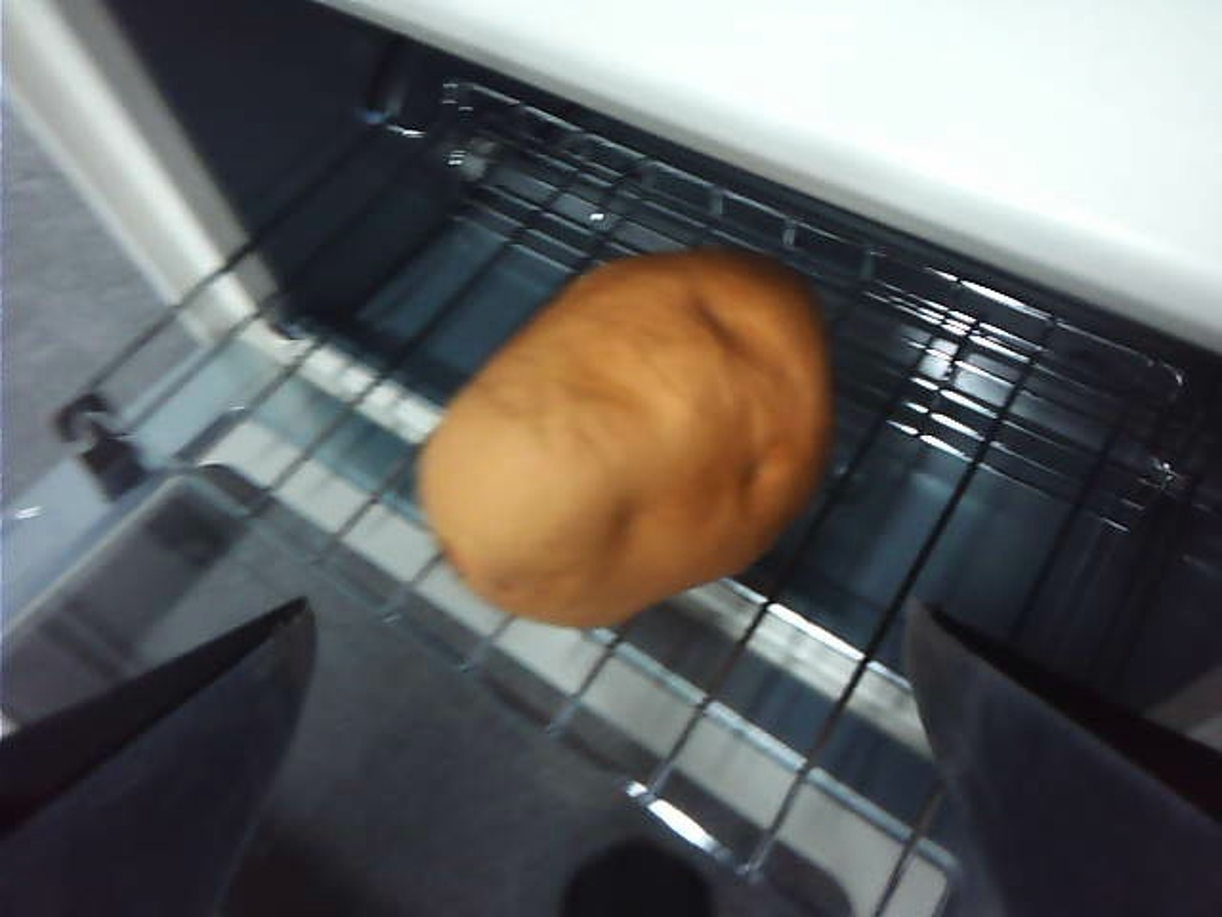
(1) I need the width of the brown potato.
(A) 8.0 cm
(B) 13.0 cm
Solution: (A) 8.0 cm
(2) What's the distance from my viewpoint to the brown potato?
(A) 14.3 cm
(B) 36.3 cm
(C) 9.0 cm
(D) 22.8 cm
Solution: (A) 14.3 cm
